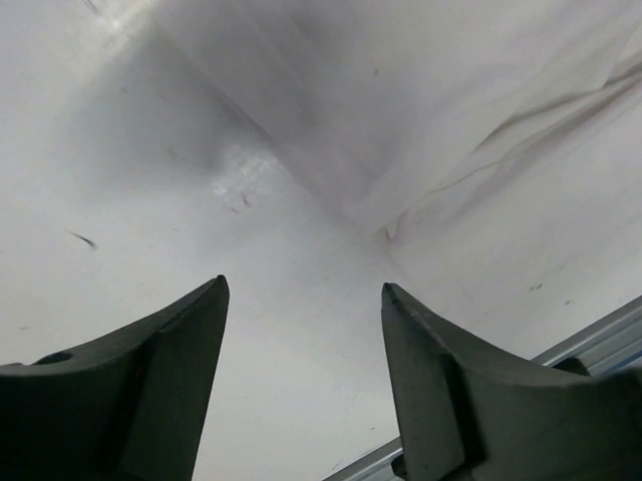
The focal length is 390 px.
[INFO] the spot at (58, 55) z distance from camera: 14.4 cm
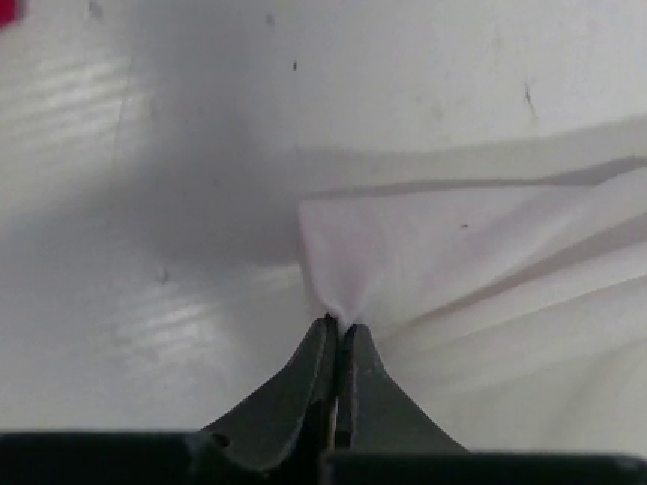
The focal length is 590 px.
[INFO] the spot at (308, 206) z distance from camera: 19.9 cm
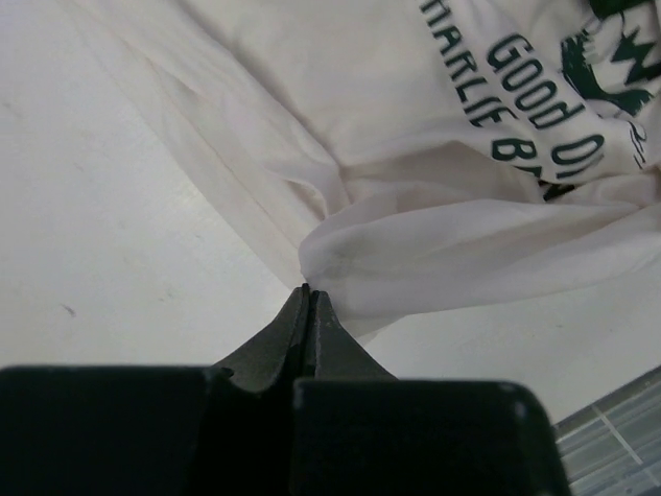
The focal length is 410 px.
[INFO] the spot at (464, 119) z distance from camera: 26.0 cm
